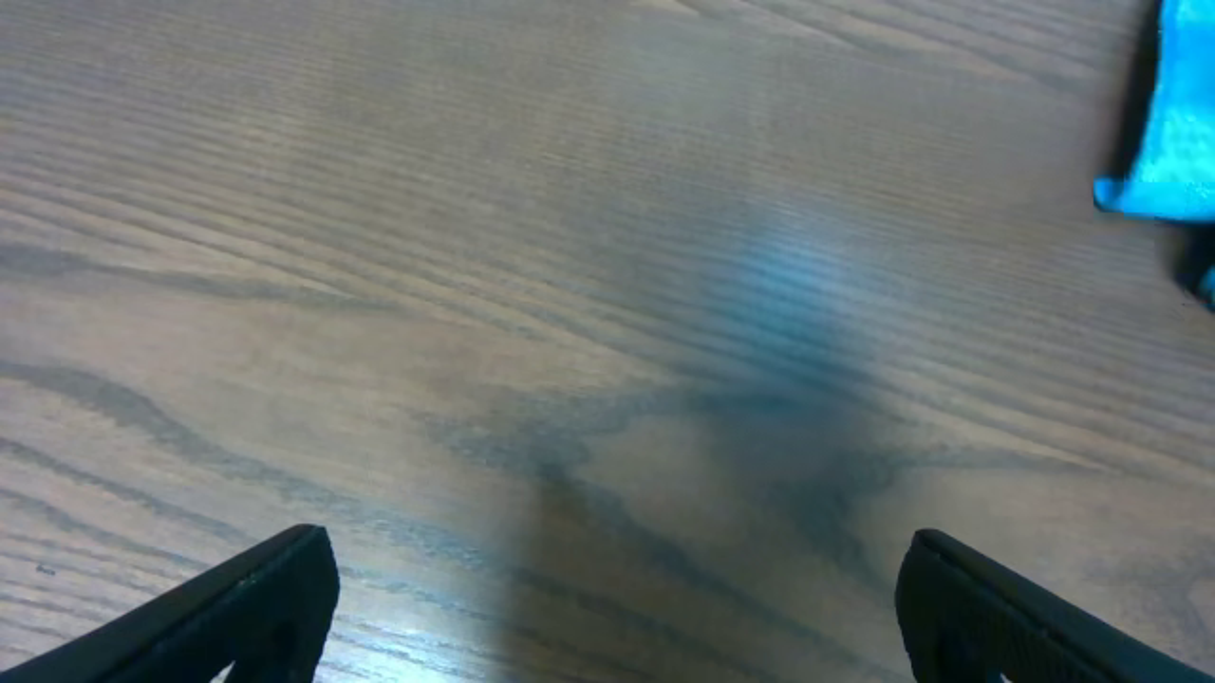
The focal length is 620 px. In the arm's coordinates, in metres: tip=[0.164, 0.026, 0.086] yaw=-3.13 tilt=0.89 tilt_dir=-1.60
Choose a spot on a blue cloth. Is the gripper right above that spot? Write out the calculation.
Blue cloth: pixel (1166, 190)
Going straight down, the gripper lands at: (592, 593)
Gap right in the image ≈ 0.226 m
Gap up in the image ≈ 0.149 m
Image right, in the arm's axes = (cos(yaw), sin(yaw)) = (cos(-3.13), sin(-3.13)) = (-1.000, -0.012)
Image up, in the arm's axes = (-sin(yaw), cos(yaw)) = (0.012, -1.000)
Move = gap right * image right + gap up * image up = 0.226 * (-1.000, -0.012) + 0.149 * (0.012, -1.000) = (-0.224, -0.152) m
New position = tip + move = (0.164, 0.026) + (-0.224, -0.152) = (-0.060, -0.126) m
Distance to move = sqrt((-0.224)^2 + (-0.152)^2) = 0.271 m
Lined up (within 0.02 m)? 0.271 >= 0.02, so no
